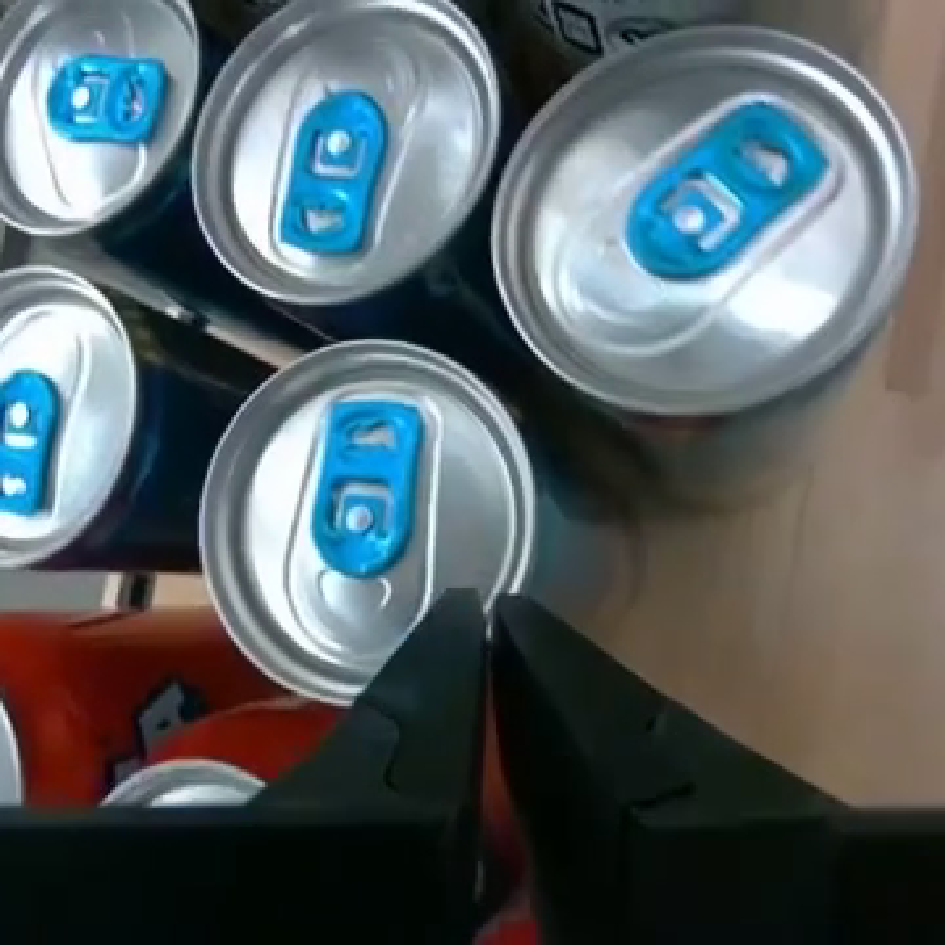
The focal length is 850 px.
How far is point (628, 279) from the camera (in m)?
0.11
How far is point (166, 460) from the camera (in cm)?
13.9
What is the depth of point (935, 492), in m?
0.25
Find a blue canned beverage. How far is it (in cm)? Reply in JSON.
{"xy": [347, 135], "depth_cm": 12.6}
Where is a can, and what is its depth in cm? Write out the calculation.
Position in the image: (704, 232)
Endpoints: (572, 387), (873, 87)
Apparent size = √((873 - 572)² + (387 - 87)²) = 425 px
True size ≈ 5.1 cm
Depth = focal length × true size / apparent size = 850 × 5.1 / 425 = 10.2 cm
